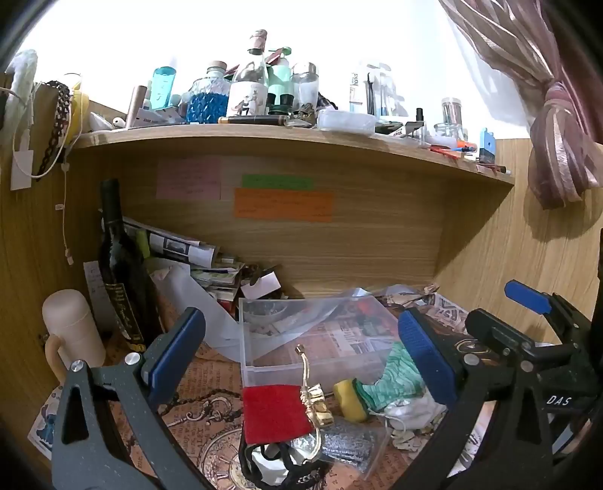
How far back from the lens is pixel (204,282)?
Looks like 36.5 cm.
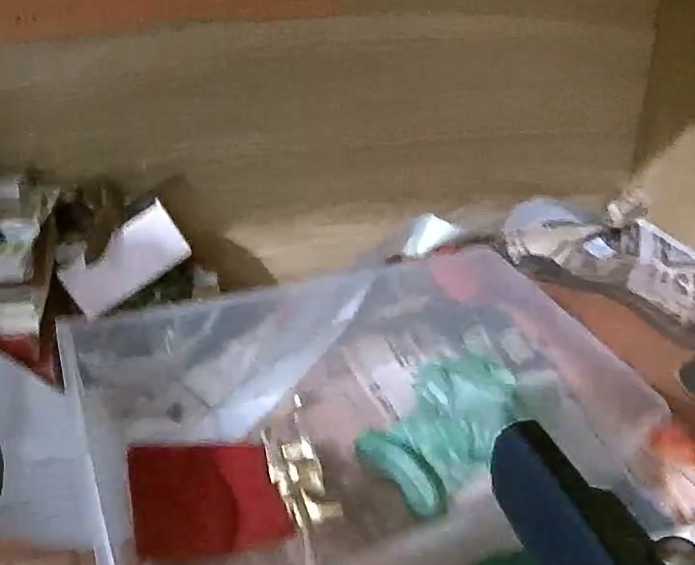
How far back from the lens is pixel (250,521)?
Looks like 26.8 cm.
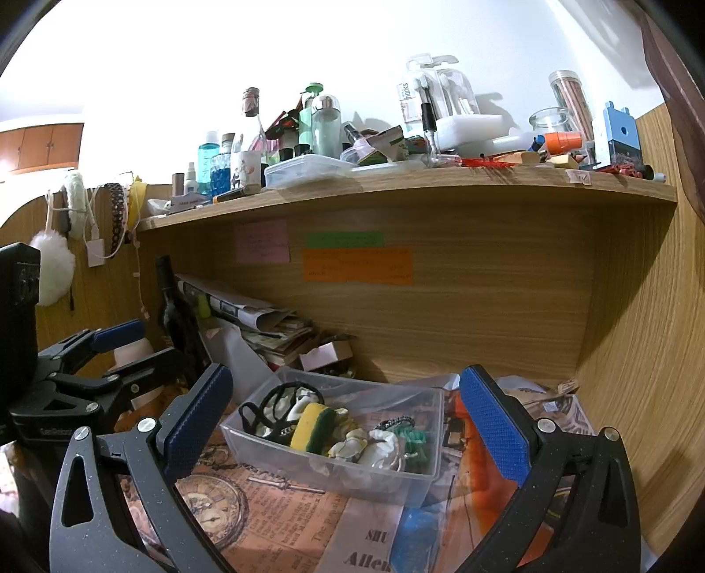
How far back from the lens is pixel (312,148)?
Looks like 30.9 cm.
